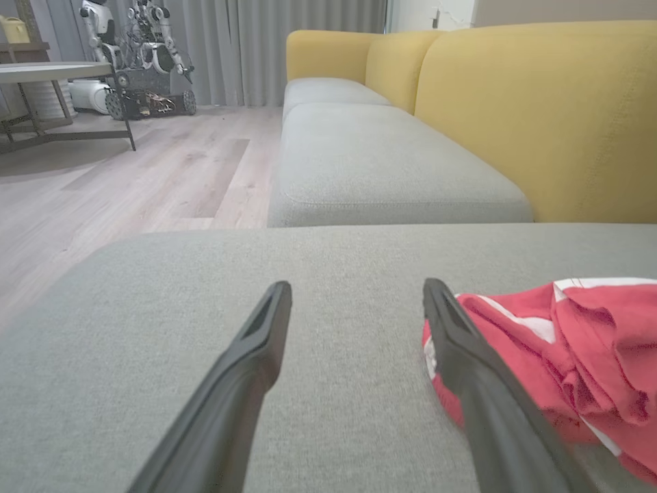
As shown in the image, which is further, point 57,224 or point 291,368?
point 57,224

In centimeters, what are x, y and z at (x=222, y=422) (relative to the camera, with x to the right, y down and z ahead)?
(-2.0, 3.3, 6.3)

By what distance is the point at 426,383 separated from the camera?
0.241 metres

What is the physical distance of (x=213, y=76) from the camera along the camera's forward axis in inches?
137.34

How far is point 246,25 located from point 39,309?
12.182ft

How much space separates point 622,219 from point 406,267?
0.602 meters

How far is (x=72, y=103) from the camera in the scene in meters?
2.987

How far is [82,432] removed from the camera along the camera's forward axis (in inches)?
8.72

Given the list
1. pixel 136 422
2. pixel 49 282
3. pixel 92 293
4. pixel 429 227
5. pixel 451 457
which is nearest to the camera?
pixel 451 457

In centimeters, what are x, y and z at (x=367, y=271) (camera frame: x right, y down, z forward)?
(4.4, 2.7, 36.4)

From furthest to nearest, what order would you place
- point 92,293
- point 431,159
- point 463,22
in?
point 463,22 > point 431,159 > point 92,293

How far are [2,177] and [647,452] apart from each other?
2401 millimetres

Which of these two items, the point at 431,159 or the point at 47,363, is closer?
the point at 47,363

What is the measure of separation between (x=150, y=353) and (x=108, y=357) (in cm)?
3.5

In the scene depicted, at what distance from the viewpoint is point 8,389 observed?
257 millimetres

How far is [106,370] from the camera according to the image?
264mm

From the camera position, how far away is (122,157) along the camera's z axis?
199.2 cm

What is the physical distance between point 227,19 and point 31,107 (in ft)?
6.207

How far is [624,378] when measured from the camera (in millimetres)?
167

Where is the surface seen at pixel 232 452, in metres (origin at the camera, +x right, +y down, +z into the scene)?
(-0.018, 0.038, 0.061)

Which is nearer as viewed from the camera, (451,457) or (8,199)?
(451,457)

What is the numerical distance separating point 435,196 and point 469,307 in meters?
0.478

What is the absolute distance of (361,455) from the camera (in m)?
0.201
